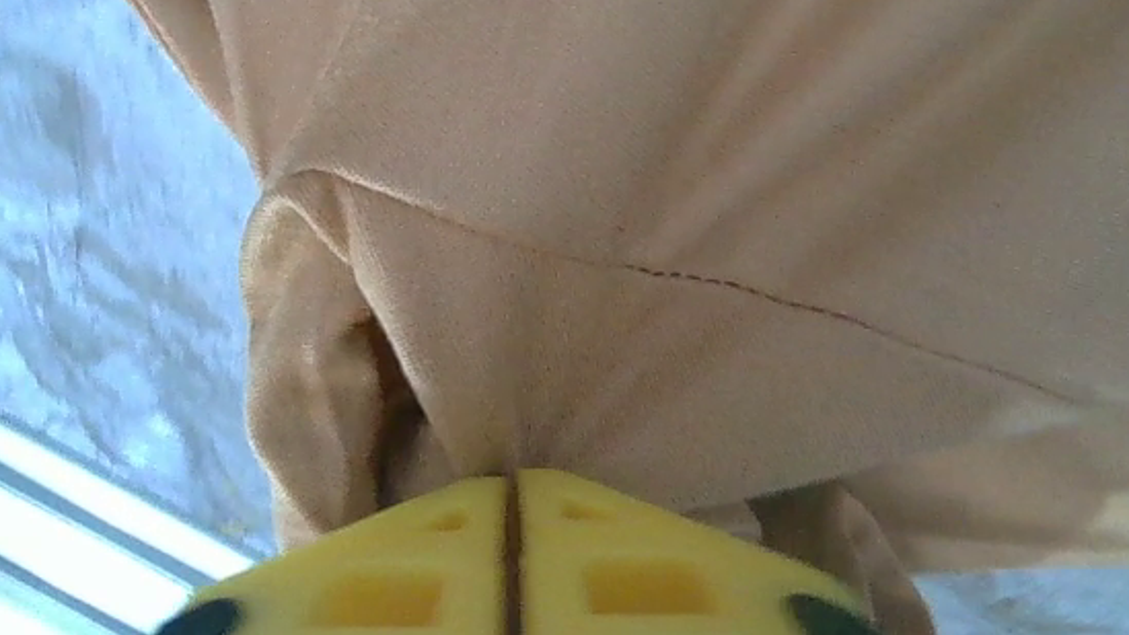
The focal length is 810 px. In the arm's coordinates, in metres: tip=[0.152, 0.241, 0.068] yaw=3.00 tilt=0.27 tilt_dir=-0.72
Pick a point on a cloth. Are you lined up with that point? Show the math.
Cloth: pixel (681, 72)
Going straight down, the gripper lands at: (526, 473)
Error right in the picture ≈ 0.017 m
Error up in the picture ≈ 0.045 m
Picture right, in the arm's axes = (cos(yaw), sin(yaw)) = (cos(3.00), sin(3.00)) = (-0.990, 0.141)
Picture up, in the arm's axes = (-sin(yaw), cos(yaw)) = (-0.141, -0.990)
Move = error right × picture right + error up × picture up = 0.017 × (-0.990, 0.141) + 0.045 × (-0.141, -0.990) = (-0.023, -0.042) m
Goal = tip + move = (0.152, 0.241) + (-0.023, -0.042) = (0.129, 0.199) m
Distance to move = √((-0.023)² + (-0.042)²) = 0.048 m
Lined up (within 0.02 m)? 0.048 ≥ 0.02, so no
